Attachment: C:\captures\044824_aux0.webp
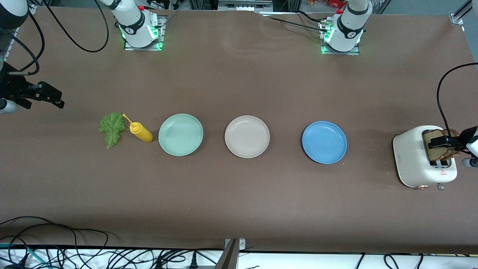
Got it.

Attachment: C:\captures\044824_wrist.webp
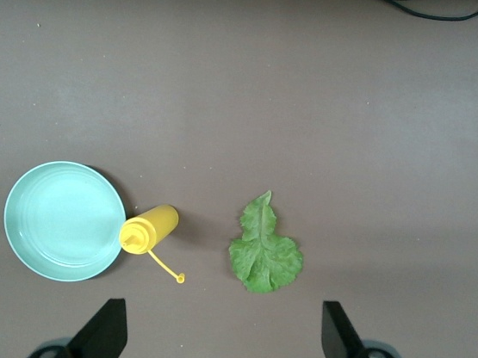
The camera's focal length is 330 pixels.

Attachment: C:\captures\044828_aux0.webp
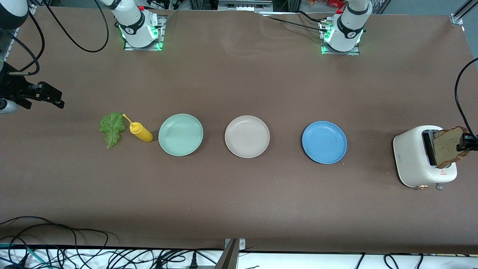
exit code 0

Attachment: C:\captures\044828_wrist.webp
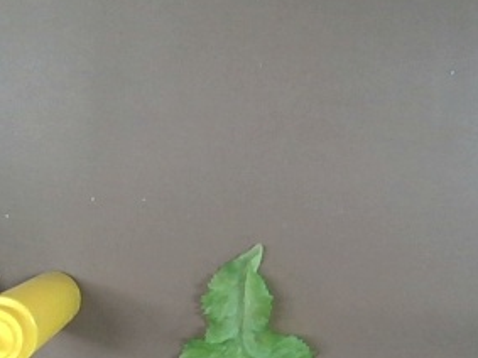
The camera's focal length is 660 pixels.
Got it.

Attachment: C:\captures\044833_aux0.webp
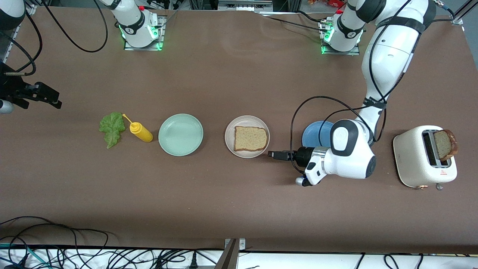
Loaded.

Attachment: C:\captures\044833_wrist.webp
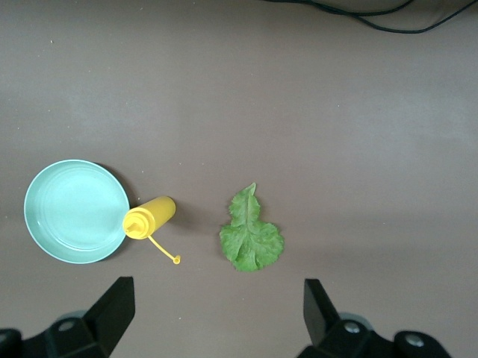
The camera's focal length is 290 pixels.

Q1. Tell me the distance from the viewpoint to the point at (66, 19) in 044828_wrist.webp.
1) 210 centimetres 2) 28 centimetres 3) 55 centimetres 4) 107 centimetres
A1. 3)

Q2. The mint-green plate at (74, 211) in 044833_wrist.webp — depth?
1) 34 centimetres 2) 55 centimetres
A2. 2)

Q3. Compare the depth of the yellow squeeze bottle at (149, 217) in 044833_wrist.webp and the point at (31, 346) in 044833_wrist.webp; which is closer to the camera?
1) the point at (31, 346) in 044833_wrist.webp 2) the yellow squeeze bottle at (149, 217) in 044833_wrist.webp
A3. 1)

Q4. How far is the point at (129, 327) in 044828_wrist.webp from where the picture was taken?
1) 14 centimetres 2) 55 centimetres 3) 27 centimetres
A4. 2)

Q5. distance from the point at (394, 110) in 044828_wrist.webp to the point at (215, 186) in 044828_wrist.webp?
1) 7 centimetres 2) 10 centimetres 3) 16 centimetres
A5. 3)

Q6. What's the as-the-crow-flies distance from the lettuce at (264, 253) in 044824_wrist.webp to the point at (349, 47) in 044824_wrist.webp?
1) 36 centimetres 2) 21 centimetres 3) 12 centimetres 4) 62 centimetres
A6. 1)

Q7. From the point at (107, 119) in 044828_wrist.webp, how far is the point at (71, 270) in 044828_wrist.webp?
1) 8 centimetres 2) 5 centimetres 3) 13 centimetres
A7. 3)

